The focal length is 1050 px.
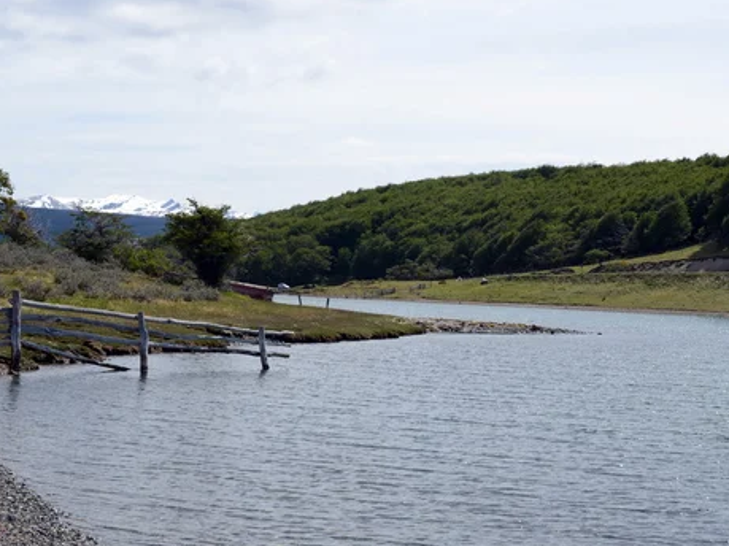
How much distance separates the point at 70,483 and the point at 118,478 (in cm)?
96

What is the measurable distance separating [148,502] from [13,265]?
42.6 metres

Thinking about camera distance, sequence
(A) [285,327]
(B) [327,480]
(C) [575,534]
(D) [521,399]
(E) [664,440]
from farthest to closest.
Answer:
(A) [285,327] → (D) [521,399] → (E) [664,440] → (B) [327,480] → (C) [575,534]

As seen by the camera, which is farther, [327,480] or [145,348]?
[145,348]

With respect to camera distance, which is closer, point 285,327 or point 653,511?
point 653,511

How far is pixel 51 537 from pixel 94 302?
119ft

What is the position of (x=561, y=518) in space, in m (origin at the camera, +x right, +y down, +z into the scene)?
(3.40, 4.25, 18.40)

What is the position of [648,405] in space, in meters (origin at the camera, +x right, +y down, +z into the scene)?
(9.07, 4.23, 34.07)

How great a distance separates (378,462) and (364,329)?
130ft

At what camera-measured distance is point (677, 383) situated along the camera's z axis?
4132 cm

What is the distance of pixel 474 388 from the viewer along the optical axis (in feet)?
122

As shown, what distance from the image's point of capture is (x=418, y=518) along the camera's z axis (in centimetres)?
1809

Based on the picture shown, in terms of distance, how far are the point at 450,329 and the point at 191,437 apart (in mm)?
48535

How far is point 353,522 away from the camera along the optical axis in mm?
17619

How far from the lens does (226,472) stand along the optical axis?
69.4ft

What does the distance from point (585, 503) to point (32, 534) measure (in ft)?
32.4

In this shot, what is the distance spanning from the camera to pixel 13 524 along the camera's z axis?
51.3 feet

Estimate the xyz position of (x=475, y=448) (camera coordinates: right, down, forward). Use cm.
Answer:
(260, 411, 2480)

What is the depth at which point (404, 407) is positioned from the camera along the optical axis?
3161 cm

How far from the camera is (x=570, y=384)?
39.3m

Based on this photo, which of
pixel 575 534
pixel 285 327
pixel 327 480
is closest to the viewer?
pixel 575 534

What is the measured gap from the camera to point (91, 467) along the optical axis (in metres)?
20.8

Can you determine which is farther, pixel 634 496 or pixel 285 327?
pixel 285 327
